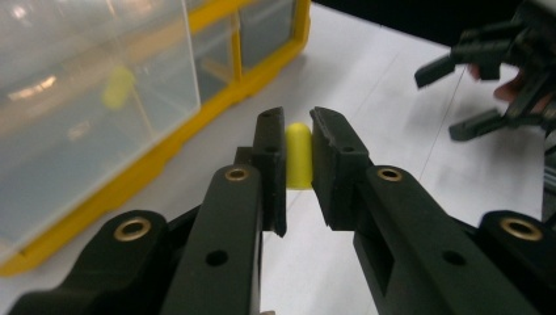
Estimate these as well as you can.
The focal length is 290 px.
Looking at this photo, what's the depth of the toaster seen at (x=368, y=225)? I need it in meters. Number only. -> Not in this picture.
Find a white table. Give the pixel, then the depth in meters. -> (x=395, y=79), 0.391 meters
